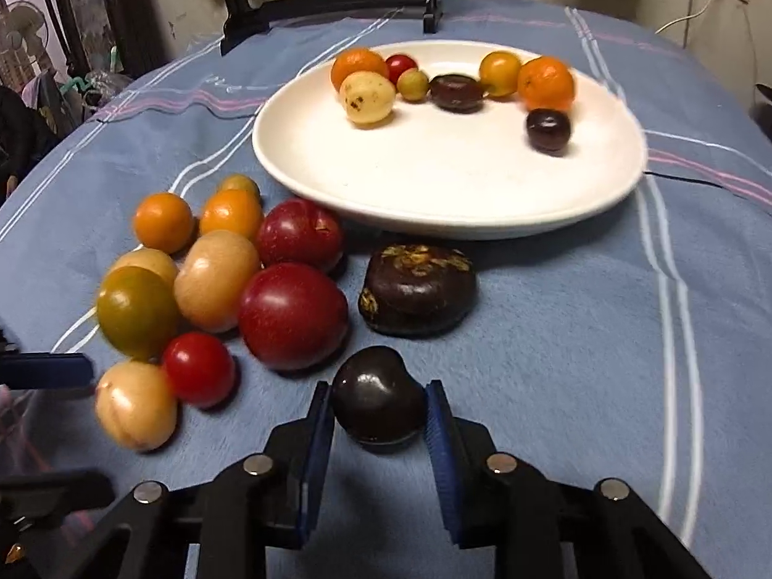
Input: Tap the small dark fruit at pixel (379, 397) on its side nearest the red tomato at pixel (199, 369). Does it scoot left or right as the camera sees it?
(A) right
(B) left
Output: (A)
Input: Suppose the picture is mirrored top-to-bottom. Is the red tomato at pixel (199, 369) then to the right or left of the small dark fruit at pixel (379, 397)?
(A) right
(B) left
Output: (B)
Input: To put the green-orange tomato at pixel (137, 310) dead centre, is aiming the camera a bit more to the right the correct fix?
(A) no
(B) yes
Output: (A)
